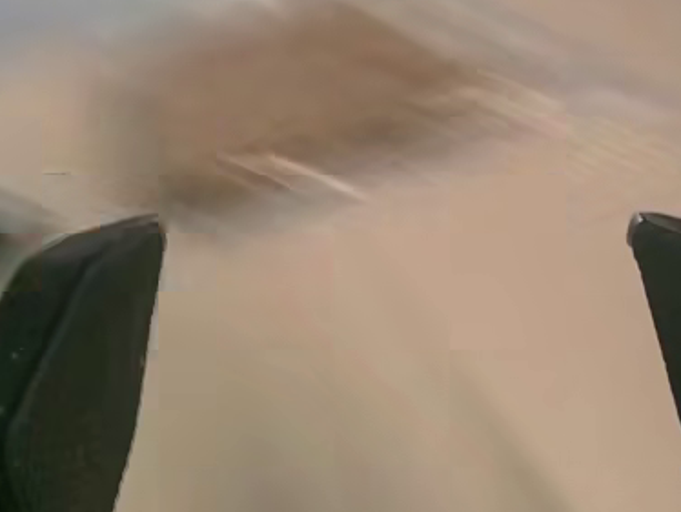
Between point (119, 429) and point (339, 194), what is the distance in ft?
0.810

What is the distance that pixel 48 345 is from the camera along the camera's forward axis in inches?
2.52

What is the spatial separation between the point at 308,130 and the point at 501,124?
96 mm

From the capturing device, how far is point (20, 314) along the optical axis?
0.068 meters

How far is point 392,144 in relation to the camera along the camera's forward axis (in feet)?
1.112

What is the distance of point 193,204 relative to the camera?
319 millimetres

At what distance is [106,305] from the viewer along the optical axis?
0.076 meters

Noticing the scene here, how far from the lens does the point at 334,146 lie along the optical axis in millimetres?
333

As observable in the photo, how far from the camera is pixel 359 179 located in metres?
0.329

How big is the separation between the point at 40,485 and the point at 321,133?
28.8 cm

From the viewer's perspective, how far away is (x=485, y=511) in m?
0.195

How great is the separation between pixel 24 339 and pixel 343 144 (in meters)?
0.277

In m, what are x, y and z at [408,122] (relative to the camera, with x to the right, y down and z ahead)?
(0.033, -0.065, 0.345)

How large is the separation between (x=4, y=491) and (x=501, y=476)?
16.6 cm

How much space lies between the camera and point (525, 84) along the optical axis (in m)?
0.369

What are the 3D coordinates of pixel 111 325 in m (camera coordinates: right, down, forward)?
(-0.024, 0.007, 0.077)

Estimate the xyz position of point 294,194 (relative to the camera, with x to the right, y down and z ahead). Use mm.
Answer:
(-21, -28, 322)
